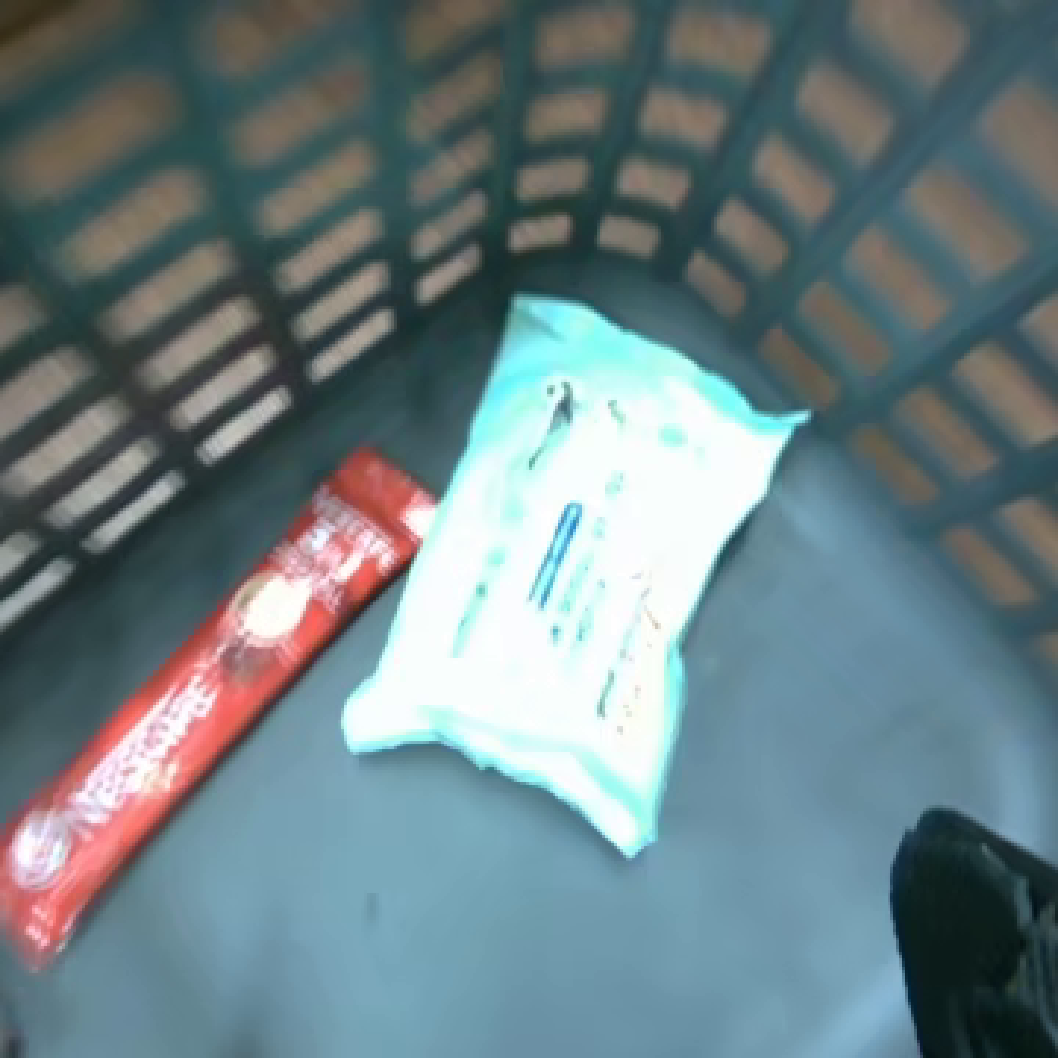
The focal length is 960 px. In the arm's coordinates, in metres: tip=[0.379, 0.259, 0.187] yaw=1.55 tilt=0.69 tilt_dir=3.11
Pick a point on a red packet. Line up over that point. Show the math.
Red packet: at (57, 853)
Going straight down, the gripper lands at: (400, 802)
Gap right in the picture ≈ -0.090 m
Gap up in the picture ≈ -0.014 m
Picture right, in the arm's axes = (cos(yaw), sin(yaw)) = (cos(1.55), sin(1.55)) = (0.021, 1.000)
Picture up, in the arm's axes = (-sin(yaw), cos(yaw)) = (-1.000, 0.021)
Move = gap right × picture right + gap up × picture up = -0.090 × (0.021, 1.000) + (-0.014) × (-1.000, 0.021) = (0.012, -0.090) m
Target = tip + move = (0.379, 0.259) + (0.012, -0.090) = (0.391, 0.169) m
Length of the move = √(0.012² + (-0.090)²) = 0.091 m
Lined up before the move (within 0.02 m)? 0.091 ≥ 0.02, so no
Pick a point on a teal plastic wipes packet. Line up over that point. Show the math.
Teal plastic wipes packet: at (618, 465)
Going straight down, the gripper lands at: (400, 802)
Gap right in the picture ≈ 0.057 m
Gap up in the picture ≈ 0.087 m
Picture right, in the arm's axes = (cos(yaw), sin(yaw)) = (cos(1.55), sin(1.55)) = (0.021, 1.000)
Picture up, in the arm's axes = (-sin(yaw), cos(yaw)) = (-1.000, 0.021)
Move = gap right × picture right + gap up × picture up = 0.057 × (0.021, 1.000) + 0.087 × (-1.000, 0.021) = (-0.086, 0.059) m
Target = tip + move = (0.379, 0.259) + (-0.086, 0.059) = (0.293, 0.318) m
Length of the move = √((-0.086)² + 0.059²) = 0.104 m
Lined up before the move (within 0.02 m)? 0.104 ≥ 0.02, so no
